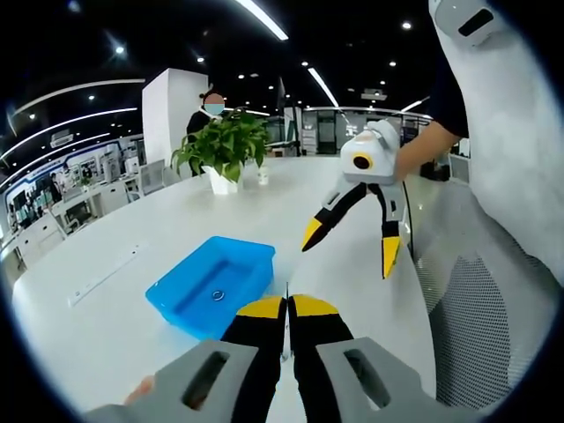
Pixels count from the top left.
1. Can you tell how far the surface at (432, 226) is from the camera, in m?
~0.29 m
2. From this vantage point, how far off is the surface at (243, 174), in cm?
~109 cm
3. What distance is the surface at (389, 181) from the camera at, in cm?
~22 cm
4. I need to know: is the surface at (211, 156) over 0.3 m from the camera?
Yep
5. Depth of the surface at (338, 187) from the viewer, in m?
~0.28 m
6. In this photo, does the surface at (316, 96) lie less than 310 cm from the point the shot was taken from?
Nope
